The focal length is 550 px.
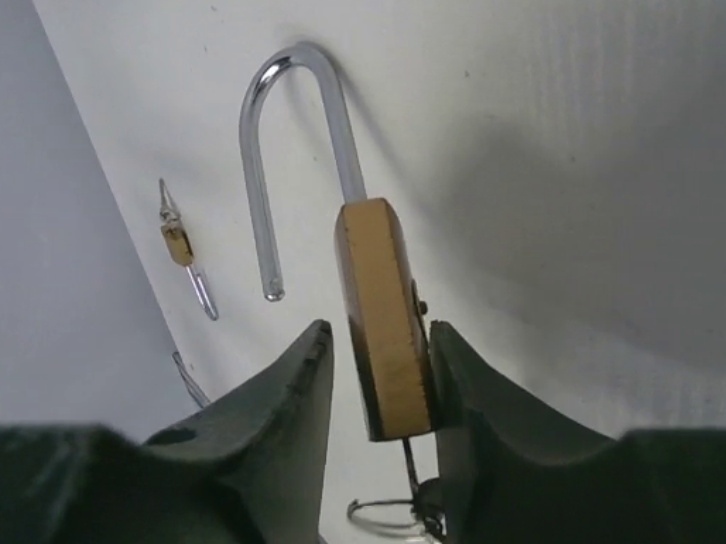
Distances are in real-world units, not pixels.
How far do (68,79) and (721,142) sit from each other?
66.2cm

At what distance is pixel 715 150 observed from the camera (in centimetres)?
8.8

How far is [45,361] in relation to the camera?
0.748 metres

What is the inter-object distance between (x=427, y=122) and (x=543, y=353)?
69 mm

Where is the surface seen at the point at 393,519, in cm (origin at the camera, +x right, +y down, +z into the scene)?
(1.7, 13.6, 30.4)

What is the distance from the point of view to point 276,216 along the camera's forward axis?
263mm

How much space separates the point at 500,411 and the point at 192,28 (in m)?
0.236

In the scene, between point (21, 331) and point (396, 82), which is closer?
point (396, 82)

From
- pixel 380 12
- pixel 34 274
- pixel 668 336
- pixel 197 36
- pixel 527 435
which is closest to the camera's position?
pixel 527 435

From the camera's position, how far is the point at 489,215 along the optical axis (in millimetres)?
140

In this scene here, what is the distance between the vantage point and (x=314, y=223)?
229mm

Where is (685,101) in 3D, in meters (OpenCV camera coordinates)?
(0.054, -0.029, 0.088)

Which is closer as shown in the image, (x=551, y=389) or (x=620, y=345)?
(x=620, y=345)

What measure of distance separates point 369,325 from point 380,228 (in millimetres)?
22

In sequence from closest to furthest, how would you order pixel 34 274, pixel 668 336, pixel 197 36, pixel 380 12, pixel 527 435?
pixel 527 435 → pixel 668 336 → pixel 380 12 → pixel 197 36 → pixel 34 274

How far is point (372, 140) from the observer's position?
0.557ft

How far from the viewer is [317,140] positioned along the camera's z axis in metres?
0.199

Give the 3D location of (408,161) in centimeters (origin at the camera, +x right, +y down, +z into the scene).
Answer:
(1.3, -3.2, 15.9)

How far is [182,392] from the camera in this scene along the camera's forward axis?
86.9 cm

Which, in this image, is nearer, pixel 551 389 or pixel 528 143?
pixel 528 143

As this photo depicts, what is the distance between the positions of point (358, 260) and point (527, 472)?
3.32 inches

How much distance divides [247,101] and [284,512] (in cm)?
16.8

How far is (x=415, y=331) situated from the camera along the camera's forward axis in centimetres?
12.1
